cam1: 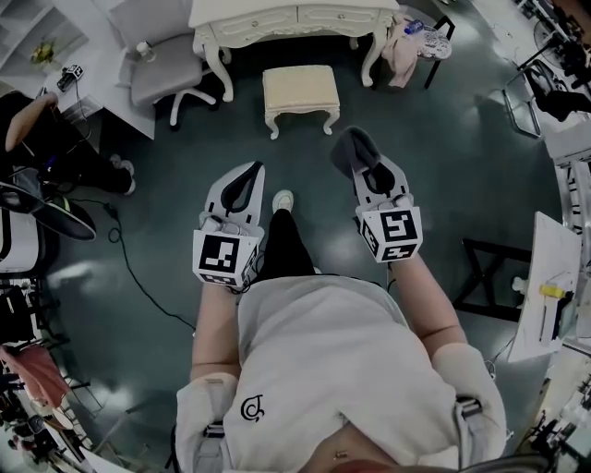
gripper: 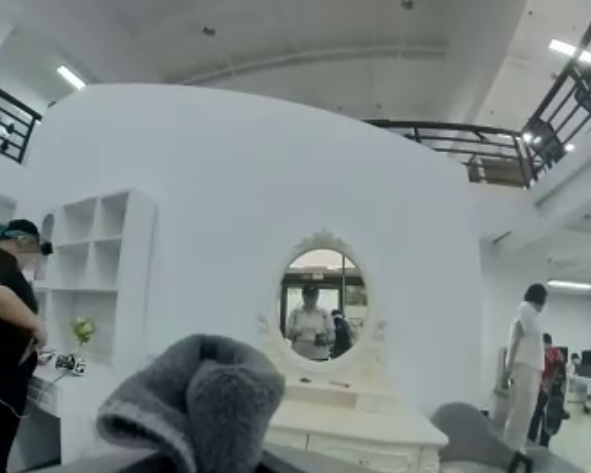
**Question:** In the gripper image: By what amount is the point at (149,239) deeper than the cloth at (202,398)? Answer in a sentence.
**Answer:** The point at (149,239) is farther from the camera than the cloth at (202,398) by 1.51 meters.

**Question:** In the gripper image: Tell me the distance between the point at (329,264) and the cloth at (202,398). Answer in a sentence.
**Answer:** From the point at (329,264) to the cloth at (202,398) it is 1.37 meters.

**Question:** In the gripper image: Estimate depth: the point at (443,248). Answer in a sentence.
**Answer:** The point at (443,248) lies at roughly 1.37 meters from the camera.

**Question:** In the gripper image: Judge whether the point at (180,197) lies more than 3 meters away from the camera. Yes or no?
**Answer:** No

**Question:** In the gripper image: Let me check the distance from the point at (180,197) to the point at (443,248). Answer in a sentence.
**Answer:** Taking depth into account, the point at (180,197) and the point at (443,248) are 1.52 meters apart.

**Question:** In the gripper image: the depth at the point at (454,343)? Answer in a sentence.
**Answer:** The camera is separated from the point at (454,343) by 1.20 meters.

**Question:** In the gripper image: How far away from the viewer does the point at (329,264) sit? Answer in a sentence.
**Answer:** Relative to the camera, the point at (329,264) sits at a depth of 1.41 meters.

